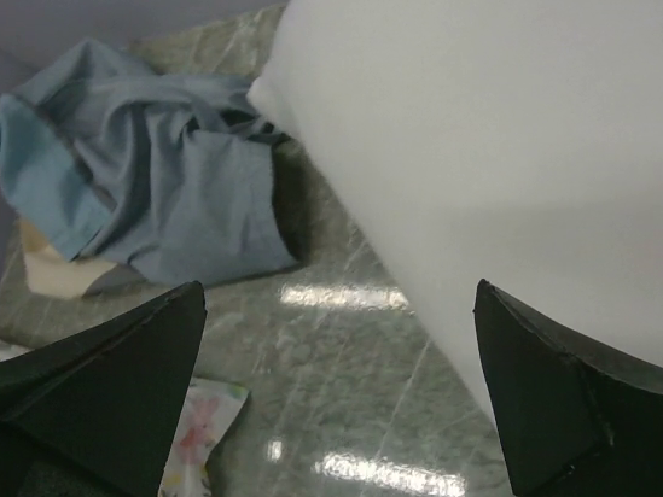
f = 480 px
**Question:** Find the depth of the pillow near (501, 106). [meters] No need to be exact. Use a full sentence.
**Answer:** The pillow near (501, 106) lies at roughly 0.23 m from the camera.

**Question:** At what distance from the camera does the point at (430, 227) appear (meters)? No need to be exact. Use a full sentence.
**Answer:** The picture puts the point at (430, 227) at a depth of 0.26 m.

